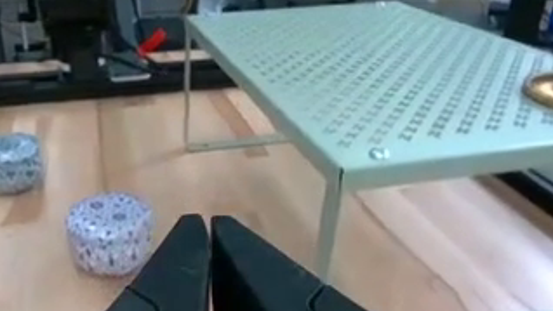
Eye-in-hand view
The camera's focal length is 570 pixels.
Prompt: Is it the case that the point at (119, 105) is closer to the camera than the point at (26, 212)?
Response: no

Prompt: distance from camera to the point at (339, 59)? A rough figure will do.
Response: 409 millimetres

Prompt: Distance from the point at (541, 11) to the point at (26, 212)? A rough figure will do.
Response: 3533 millimetres

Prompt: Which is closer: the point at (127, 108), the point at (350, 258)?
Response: the point at (350, 258)

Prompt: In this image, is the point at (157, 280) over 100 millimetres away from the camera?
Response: no

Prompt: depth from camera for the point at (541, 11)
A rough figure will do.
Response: 3459 millimetres

